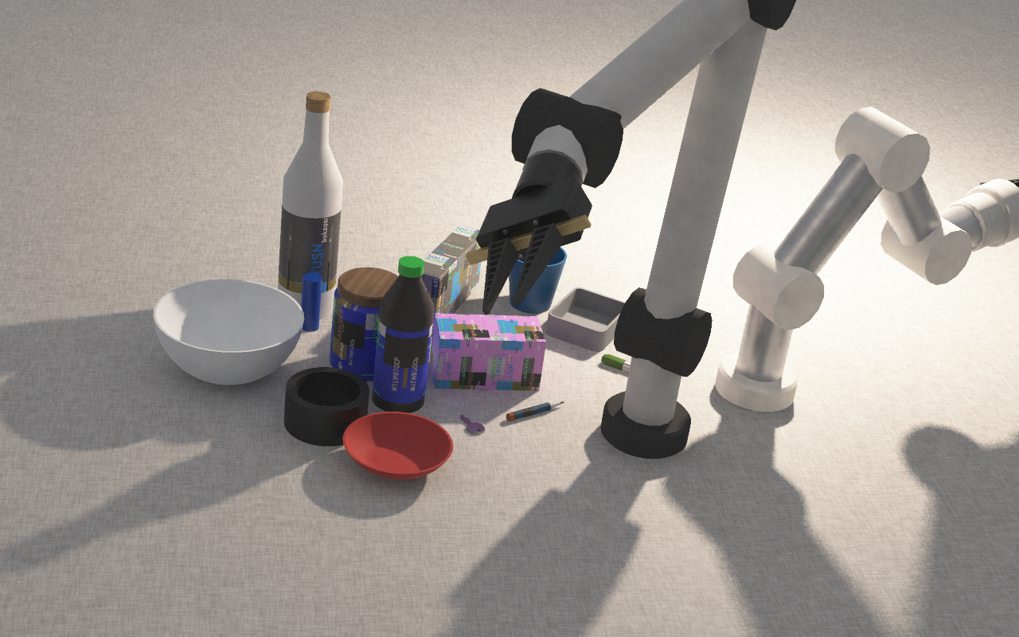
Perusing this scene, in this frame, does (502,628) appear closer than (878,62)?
Yes

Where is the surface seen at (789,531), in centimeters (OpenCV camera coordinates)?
(31.7, 24.1, 177.3)

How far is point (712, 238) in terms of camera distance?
178.4 centimetres

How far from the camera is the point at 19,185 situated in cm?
230.8

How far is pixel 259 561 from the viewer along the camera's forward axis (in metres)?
1.616

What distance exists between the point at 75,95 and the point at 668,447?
130.8cm

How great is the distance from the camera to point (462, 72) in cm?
294.0

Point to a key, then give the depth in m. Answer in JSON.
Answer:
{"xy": [473, 426], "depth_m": 1.881}

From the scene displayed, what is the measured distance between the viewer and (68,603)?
152.7 centimetres

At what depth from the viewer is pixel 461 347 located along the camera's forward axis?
1.926 metres

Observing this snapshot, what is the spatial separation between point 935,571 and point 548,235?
63.3cm

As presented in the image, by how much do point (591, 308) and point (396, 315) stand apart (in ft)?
1.381

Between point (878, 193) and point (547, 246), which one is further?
point (878, 193)

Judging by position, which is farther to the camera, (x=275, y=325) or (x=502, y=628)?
(x=275, y=325)

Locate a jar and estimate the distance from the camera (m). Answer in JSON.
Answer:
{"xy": [357, 319], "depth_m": 1.899}

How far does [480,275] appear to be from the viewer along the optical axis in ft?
7.324

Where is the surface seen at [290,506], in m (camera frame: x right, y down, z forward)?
(-0.238, 0.205, 1.704)

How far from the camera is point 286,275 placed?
6.683 ft

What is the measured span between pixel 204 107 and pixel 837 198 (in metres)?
1.191
